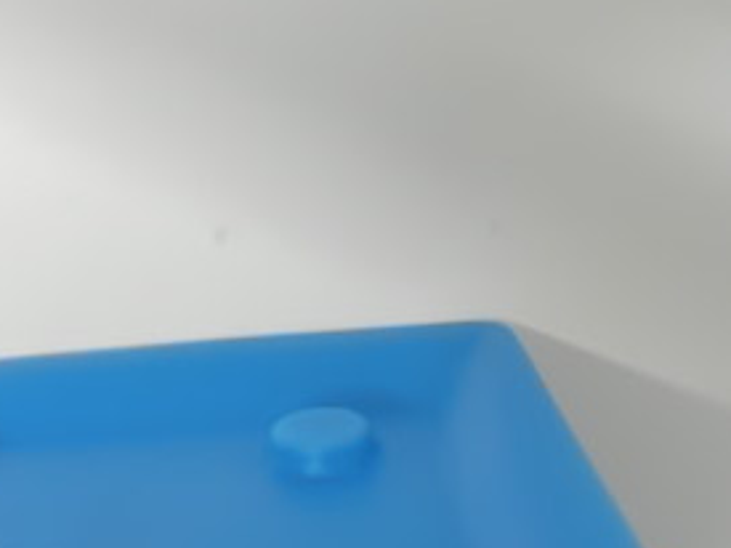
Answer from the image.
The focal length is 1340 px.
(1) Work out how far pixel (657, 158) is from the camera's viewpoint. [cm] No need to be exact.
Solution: 11 cm
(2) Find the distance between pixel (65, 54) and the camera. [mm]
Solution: 105 mm
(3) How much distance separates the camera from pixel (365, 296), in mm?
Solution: 113 mm
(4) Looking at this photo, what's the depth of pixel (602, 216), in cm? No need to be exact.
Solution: 11 cm
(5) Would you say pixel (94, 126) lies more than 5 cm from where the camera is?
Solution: yep
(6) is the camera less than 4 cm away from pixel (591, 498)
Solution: nope
